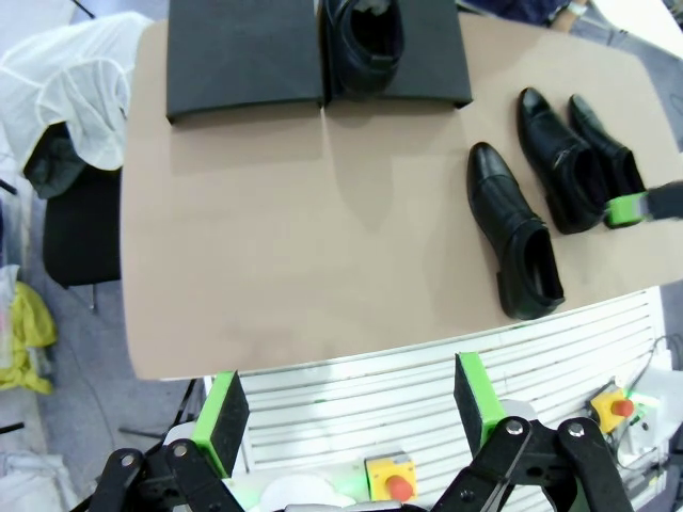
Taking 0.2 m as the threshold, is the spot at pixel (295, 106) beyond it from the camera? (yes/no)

yes

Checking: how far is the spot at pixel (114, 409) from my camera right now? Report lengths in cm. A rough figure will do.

Estimated at 119 cm.

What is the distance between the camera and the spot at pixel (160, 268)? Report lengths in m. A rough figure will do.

Depth: 0.48 m.

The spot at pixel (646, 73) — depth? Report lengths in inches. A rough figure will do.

The camera is 28 in from the spot at pixel (646, 73).

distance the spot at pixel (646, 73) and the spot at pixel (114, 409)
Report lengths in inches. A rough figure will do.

It comes to 80 in.

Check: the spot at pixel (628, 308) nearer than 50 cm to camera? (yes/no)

no

